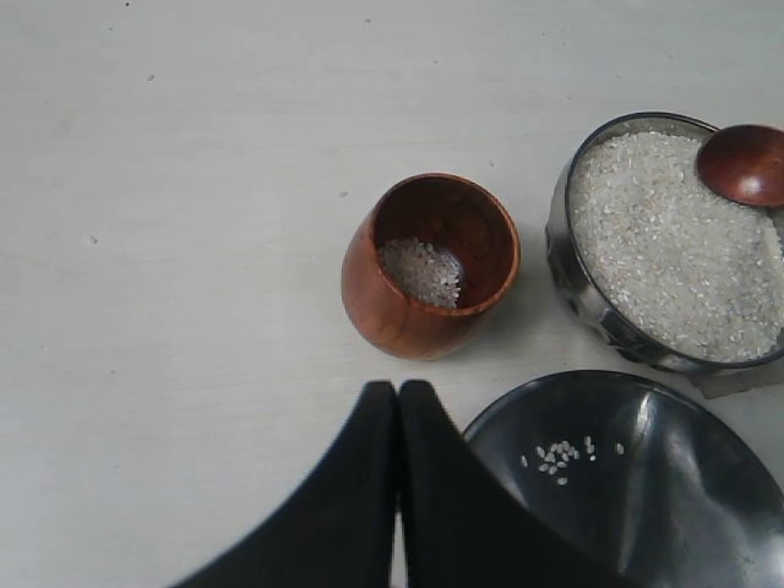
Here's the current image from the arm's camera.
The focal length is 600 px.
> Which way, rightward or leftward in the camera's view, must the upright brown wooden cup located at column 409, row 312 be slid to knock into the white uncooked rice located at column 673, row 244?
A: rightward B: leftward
A
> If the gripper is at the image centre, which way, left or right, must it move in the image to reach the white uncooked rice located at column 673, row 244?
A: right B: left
A
